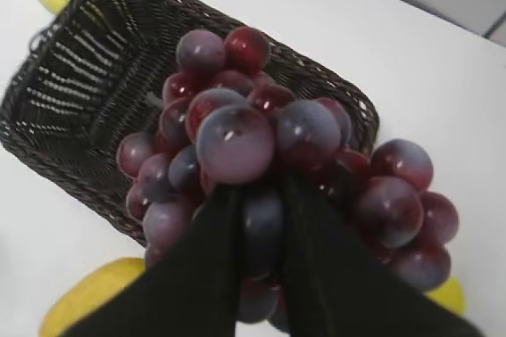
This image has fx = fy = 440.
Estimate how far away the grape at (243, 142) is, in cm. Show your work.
Actual span ≈ 1.9 cm
Endpoints: (197, 156), (273, 133)
Span in the image = √((273 - 197)² + (156 - 133)²) = 79 px
Distance = focal length · actual span / span in the image = 440 · 1.9 / 79 = 10.6 cm
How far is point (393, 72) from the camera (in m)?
0.445
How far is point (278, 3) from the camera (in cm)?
48.4
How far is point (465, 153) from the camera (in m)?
0.413
